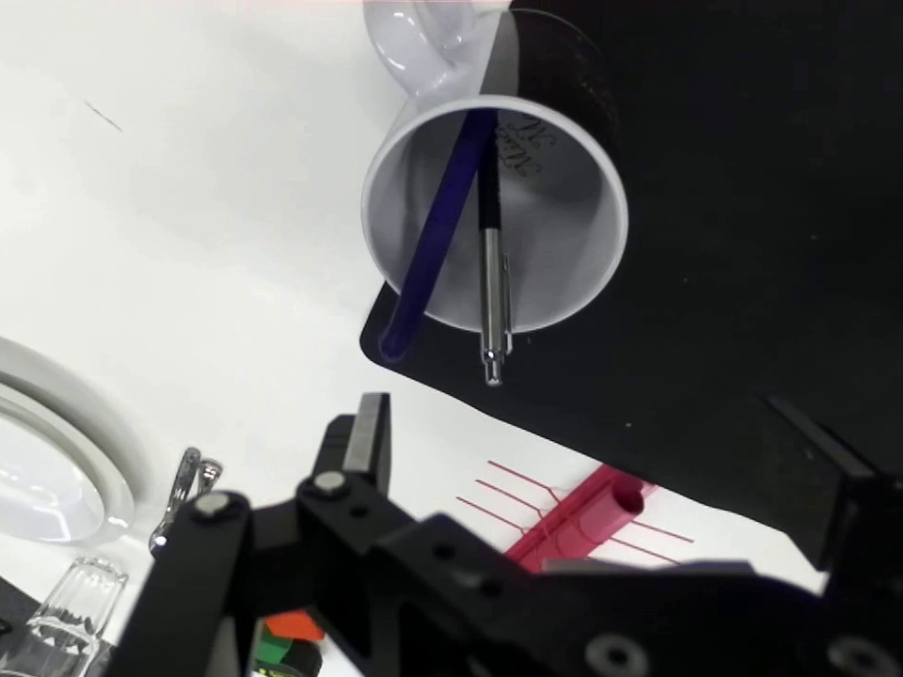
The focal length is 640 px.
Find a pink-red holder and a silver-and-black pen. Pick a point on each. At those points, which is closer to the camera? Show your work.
Pink-red holder: pixel (583, 518), depth ≈ 44.4 cm
Silver-and-black pen: pixel (493, 283), depth ≈ 23.4 cm
Comparison: 23.4 < 44.4
Closer: silver-and-black pen
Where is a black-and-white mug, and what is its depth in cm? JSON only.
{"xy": [569, 226], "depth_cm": 26.5}
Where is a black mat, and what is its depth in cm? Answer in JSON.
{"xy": [738, 236], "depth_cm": 30.6}
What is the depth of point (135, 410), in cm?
48.1
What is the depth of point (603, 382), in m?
0.380
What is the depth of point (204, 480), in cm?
52.3
